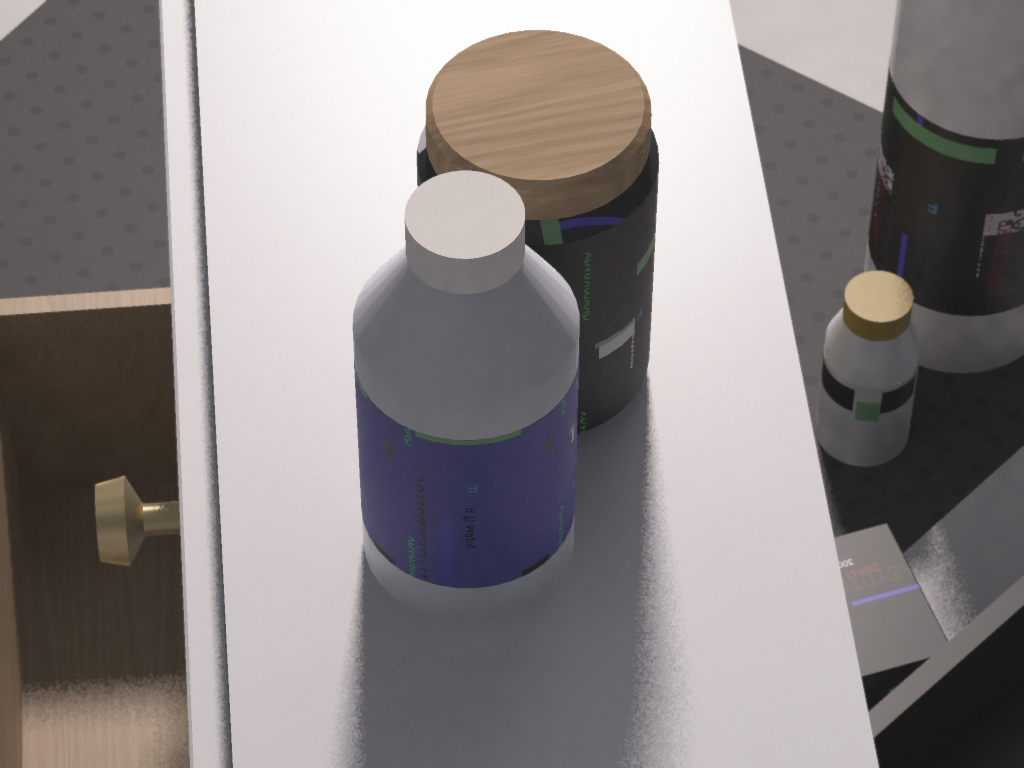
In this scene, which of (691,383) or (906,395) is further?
(906,395)

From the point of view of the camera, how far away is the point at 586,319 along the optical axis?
93.0 centimetres

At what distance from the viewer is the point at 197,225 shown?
1.048m

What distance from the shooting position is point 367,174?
1.040 metres

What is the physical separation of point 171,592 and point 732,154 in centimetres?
35.7

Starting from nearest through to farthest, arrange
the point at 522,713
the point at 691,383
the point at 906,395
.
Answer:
the point at 522,713
the point at 691,383
the point at 906,395

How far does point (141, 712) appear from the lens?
49.93 inches

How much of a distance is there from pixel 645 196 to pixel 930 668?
52.1 cm

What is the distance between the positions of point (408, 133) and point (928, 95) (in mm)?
474

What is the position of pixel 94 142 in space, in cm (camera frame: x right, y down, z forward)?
(-20.6, -11.9, 168.9)

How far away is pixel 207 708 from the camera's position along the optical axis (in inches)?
36.71

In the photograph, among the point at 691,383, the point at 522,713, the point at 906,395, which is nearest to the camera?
the point at 522,713

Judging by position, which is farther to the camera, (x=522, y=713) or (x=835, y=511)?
(x=835, y=511)

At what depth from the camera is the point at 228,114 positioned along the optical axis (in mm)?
1056

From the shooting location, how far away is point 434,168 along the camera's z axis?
91.1cm

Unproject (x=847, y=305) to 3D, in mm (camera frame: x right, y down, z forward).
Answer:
(147, -34, 1497)

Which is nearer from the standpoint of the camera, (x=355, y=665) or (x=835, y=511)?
(x=355, y=665)

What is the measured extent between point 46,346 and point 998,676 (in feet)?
1.425

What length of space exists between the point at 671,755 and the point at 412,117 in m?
0.246

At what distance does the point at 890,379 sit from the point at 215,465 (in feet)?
1.913

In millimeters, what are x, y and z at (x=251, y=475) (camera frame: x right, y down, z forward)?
(-73, 26, 964)

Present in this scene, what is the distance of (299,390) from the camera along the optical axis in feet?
3.229

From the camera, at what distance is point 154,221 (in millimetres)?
1654
